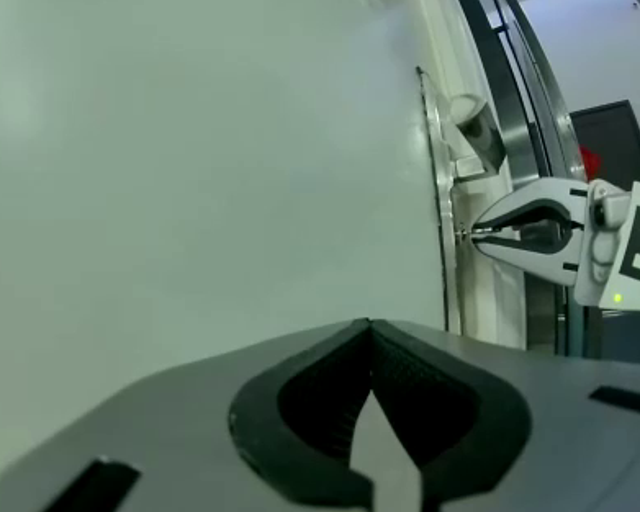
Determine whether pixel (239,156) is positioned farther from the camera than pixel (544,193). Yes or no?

No

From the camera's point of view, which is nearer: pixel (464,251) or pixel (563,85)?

pixel (464,251)

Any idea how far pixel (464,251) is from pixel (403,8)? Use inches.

12.7

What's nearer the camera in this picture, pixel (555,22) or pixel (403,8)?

pixel (403,8)

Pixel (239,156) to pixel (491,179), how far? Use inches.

12.4

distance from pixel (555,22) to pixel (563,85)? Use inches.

43.5

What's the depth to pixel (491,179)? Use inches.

10.3

